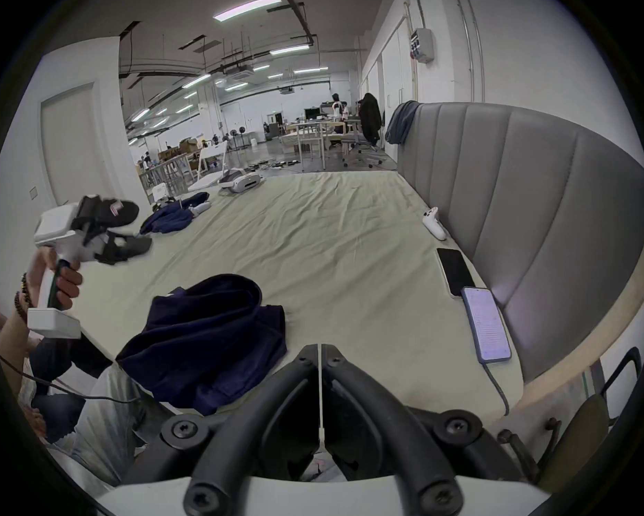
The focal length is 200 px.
Farther one, pixel (277, 395) or pixel (246, 363)? Answer in a sentence.
Pixel (246, 363) sits farther back.

Is pixel (426, 112) or pixel (365, 161) the nearer one? Answer in a sentence.
It looks like pixel (426, 112) is nearer.

Find the depth of pixel (446, 142). A rough figure will do. Answer in a sentence.
It's roughly 434 mm from the lens.

For this image, is pixel (389, 362) less than 600 mm away from the camera? Answer yes or no.
Yes.

What's the depth of pixel (284, 266) in this frame? A rough figure will do. Answer in a sentence.
I'd estimate 447 mm.

Not the pixel distance, the real one: how far is pixel (284, 266) from pixel (446, 142)? A rough figure will do. Answer in a sentence.
The distance is about 575 mm.

I want to know how far pixel (277, 395) is from pixel (365, 161). A rough figure will do. Tell me briefly.
About 3574 mm apart.

